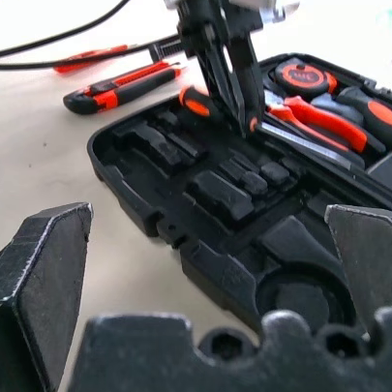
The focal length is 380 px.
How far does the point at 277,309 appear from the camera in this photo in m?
0.218

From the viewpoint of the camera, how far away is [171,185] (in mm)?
298

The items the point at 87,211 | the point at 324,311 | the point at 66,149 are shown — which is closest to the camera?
the point at 87,211

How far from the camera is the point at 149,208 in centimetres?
26.0

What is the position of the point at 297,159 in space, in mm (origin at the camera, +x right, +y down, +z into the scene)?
(81, -29, 306)

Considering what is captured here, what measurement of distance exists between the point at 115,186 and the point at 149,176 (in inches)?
1.32

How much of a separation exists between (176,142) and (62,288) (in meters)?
0.255

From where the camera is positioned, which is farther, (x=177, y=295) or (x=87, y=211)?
(x=177, y=295)

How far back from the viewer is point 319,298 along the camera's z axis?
0.741 ft

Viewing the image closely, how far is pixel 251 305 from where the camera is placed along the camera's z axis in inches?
8.50

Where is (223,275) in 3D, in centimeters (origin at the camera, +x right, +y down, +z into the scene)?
(1.7, 4.8, 22.9)

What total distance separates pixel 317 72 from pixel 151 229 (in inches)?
10.31

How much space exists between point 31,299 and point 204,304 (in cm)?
18.2

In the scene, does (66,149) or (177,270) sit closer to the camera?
(177,270)

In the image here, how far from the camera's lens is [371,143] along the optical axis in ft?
1.067

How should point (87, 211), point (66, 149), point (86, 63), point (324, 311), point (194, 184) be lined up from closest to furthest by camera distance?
point (87, 211) < point (324, 311) < point (194, 184) < point (66, 149) < point (86, 63)

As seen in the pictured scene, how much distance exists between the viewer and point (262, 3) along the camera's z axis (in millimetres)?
222

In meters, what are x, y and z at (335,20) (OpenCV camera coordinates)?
(0.205, -0.258, 0.568)

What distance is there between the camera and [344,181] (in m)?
0.284

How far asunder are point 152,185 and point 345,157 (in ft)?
0.505

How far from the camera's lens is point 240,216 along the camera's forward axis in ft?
0.870

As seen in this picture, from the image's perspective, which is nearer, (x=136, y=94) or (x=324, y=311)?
(x=324, y=311)

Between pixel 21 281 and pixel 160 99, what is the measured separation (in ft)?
1.177
